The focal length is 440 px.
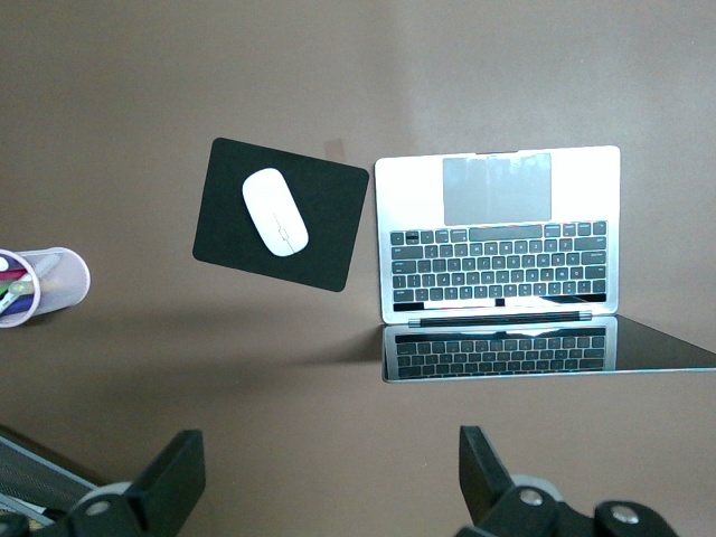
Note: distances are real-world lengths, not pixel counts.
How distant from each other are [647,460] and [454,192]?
44.1 cm

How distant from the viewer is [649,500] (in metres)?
0.58

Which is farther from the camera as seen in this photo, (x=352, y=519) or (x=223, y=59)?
(x=352, y=519)

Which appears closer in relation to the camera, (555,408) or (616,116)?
(616,116)

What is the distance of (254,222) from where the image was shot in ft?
1.77

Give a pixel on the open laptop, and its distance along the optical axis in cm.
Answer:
[498,263], 54.9 cm

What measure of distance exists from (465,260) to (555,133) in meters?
0.19

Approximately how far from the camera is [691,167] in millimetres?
532

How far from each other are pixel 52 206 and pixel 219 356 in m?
0.30

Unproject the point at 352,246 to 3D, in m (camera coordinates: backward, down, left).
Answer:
(-0.560, -0.034, 0.011)

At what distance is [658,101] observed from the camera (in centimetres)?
52.6

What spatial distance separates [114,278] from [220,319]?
15.3 cm

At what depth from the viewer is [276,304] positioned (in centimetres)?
57.2

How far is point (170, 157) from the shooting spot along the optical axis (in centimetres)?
55.6

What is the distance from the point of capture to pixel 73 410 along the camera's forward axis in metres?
0.60

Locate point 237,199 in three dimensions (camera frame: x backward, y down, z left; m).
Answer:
(-0.558, -0.095, 0.159)

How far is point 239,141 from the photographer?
1.805 feet
